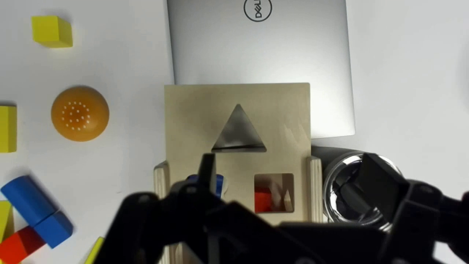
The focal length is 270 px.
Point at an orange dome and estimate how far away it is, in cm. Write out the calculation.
Location: (80, 108)
Edge pixels: (80, 86), (80, 141)
Size in the image = 141 − 86 = 55 px
Physical size ≈ 6.8 cm
Distance from the camera = focal length × physical size / size in the image = 270 × 6.8 / 55 = 33.4 cm
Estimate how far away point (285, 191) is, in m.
0.237
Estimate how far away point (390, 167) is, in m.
0.136
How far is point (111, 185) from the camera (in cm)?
35.2
